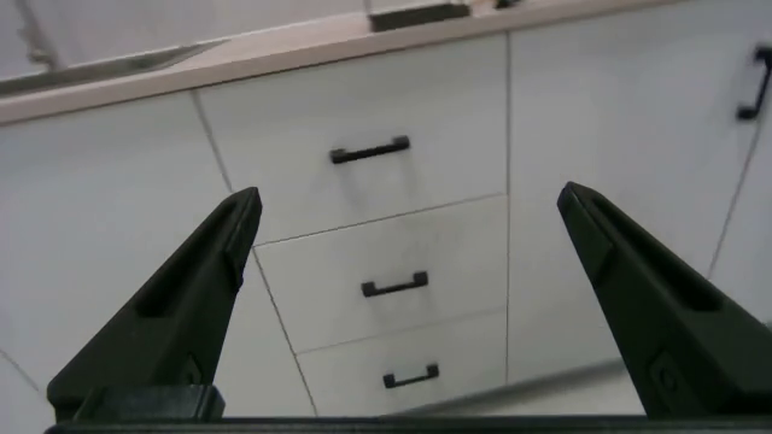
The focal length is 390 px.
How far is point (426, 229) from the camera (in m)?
0.578
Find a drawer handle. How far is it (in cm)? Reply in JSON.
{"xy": [341, 156], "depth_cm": 49.4}
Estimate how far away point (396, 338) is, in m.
0.670
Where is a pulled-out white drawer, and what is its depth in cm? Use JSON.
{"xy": [419, 367], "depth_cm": 71.1}
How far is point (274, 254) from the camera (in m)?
0.561
